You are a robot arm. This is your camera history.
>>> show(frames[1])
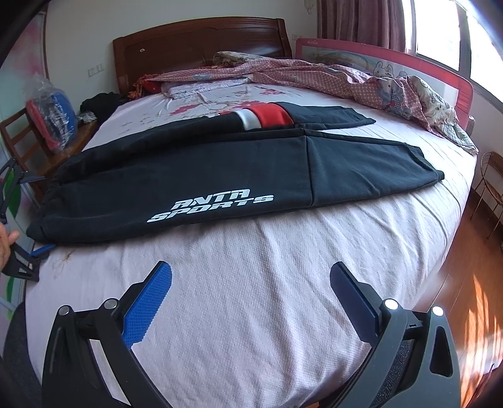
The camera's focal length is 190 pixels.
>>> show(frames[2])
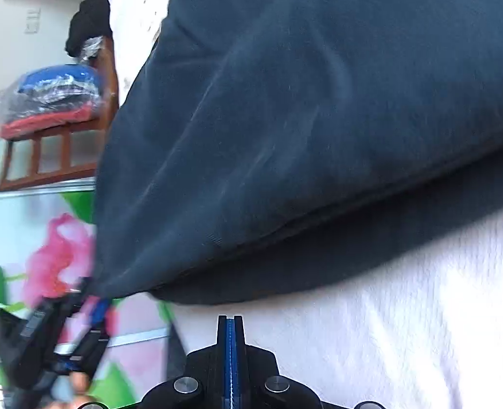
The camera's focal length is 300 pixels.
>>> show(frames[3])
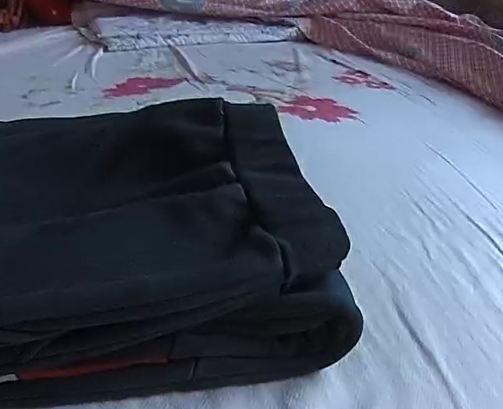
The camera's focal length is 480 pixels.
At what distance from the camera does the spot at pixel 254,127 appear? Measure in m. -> about 0.304 m
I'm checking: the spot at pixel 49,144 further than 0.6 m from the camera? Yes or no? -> no
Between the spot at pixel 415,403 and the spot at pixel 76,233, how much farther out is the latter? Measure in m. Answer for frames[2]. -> about 1.085 m
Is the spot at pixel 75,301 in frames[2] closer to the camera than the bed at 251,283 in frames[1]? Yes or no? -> no
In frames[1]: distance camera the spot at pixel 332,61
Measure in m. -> about 1.243 m
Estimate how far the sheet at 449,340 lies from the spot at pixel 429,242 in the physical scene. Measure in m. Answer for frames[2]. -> about 0.031 m
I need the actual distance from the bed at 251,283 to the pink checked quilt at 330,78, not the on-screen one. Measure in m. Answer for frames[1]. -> about 0.884 m
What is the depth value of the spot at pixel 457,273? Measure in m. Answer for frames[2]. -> about 0.072 m
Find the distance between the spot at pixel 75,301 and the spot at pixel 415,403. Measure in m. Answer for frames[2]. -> about 0.281 m
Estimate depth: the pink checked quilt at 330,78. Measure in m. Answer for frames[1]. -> about 0.661 m
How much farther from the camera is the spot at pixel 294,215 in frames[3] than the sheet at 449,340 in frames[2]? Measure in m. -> 0.164 m
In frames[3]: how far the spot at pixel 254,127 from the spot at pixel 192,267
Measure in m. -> about 0.130 m
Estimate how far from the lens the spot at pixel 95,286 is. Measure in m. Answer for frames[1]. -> about 0.153 m
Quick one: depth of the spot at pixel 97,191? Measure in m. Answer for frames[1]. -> about 0.255 m
